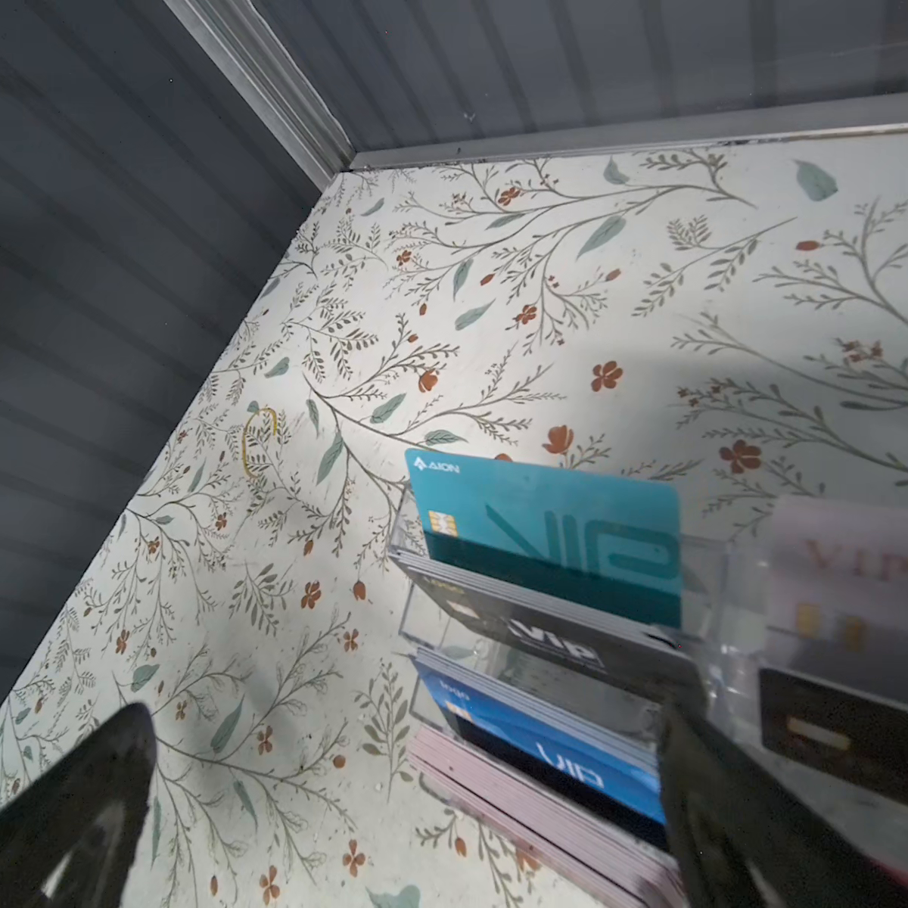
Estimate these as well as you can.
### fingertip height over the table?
about 146 mm

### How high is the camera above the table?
about 234 mm

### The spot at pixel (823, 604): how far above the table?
about 92 mm

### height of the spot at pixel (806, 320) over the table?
about 0 mm

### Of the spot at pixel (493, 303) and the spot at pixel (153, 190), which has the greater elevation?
the spot at pixel (153, 190)

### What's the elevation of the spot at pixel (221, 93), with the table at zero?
about 114 mm

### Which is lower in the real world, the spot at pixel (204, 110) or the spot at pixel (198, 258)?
the spot at pixel (198, 258)

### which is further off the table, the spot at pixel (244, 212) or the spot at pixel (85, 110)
the spot at pixel (85, 110)

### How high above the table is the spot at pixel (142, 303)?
about 71 mm

